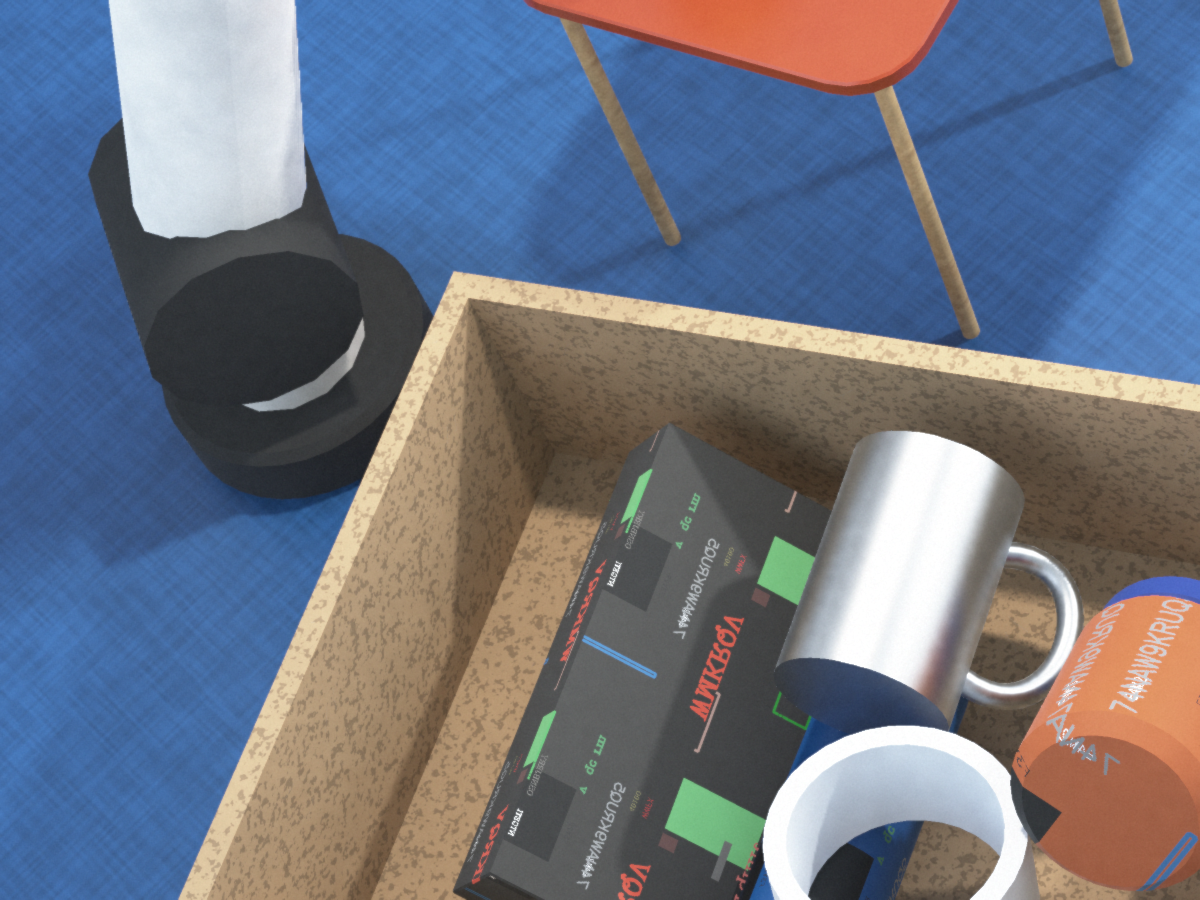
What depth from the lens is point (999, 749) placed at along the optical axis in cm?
135.9

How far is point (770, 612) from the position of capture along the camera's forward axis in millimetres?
1363

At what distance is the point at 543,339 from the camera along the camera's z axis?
4.615 ft

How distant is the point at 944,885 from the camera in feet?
4.382

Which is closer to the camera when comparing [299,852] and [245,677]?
[299,852]

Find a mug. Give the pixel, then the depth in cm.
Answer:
[915,590], 126.7 cm

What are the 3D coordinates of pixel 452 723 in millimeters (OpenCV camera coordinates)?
(-60, 110, 1436)

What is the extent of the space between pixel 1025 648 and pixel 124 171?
1.351 feet

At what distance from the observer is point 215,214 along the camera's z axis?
1400mm

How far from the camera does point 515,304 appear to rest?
54.72 inches

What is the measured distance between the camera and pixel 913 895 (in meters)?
1.337

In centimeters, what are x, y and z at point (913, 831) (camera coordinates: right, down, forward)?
(11.5, 14.1, 131.1)

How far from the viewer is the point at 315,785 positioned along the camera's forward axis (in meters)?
1.347

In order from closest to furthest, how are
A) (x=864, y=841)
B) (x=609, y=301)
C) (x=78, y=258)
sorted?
1. (x=864, y=841)
2. (x=609, y=301)
3. (x=78, y=258)

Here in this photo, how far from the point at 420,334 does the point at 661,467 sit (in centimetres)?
18.7

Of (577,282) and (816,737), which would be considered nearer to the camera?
(816,737)

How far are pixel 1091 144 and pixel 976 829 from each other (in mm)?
356

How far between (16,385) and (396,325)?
0.199 m
